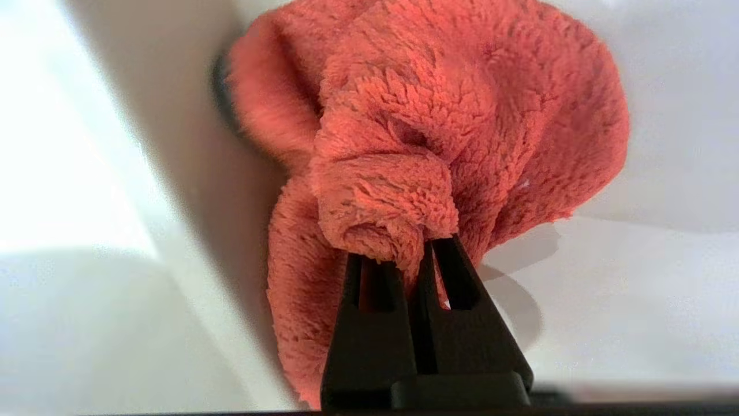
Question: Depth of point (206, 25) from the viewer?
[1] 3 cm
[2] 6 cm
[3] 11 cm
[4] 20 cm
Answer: 3

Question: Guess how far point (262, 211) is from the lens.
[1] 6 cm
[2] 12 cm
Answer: 2

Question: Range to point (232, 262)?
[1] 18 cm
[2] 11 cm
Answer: 2

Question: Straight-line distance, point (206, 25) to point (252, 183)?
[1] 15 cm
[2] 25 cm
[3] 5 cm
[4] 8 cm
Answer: 3

